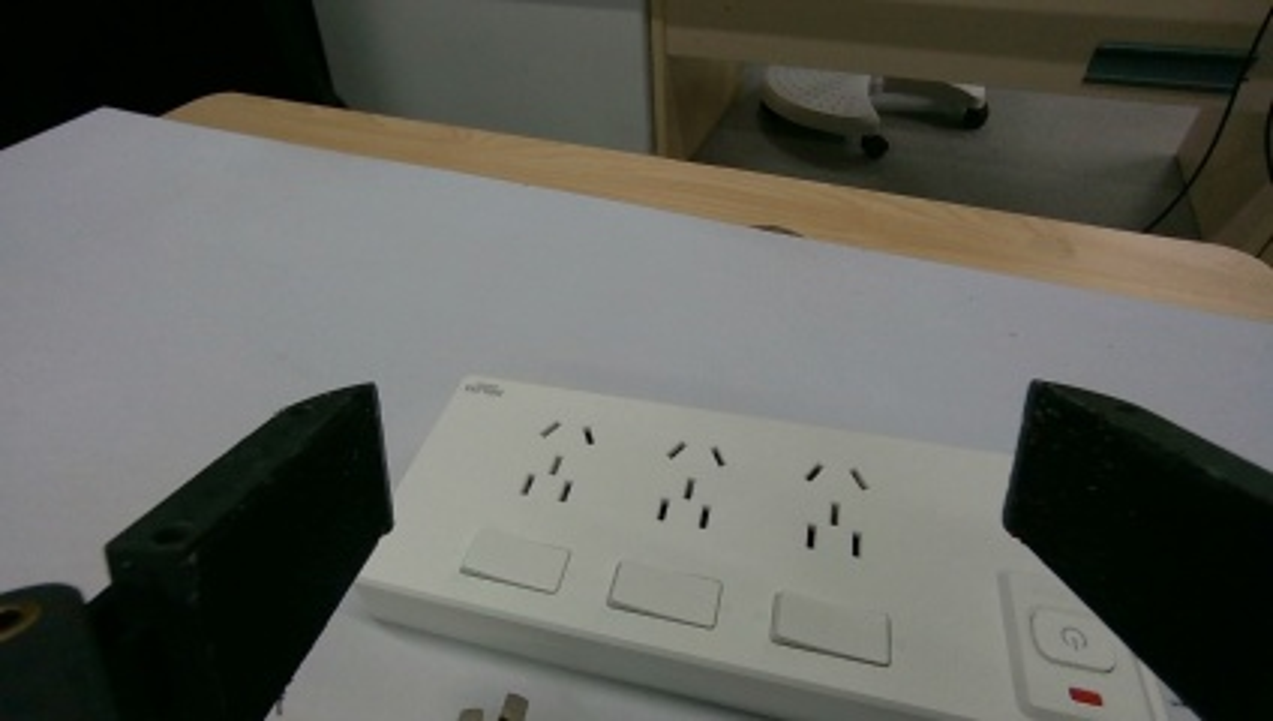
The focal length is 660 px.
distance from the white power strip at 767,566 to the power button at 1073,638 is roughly 7.6 centimetres
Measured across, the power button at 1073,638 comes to 1.3 centimetres.
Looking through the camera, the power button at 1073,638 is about 16.1 centimetres away.
